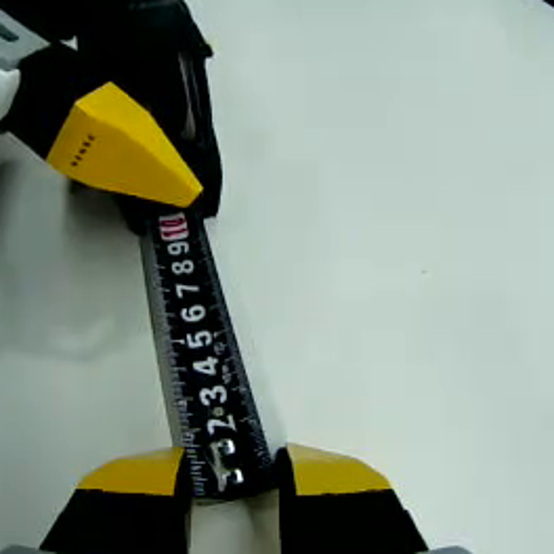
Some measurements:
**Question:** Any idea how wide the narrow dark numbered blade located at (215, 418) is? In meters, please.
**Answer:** 0.024 meters

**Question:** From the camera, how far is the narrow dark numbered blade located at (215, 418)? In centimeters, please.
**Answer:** 12.1 centimeters

